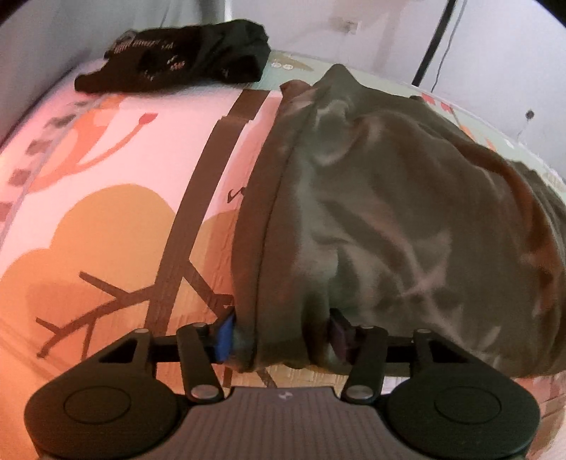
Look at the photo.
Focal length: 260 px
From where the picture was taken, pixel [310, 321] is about 131 millimetres away.
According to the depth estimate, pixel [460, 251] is 167 millimetres from the camera.
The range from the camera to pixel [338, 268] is 144 millimetres.
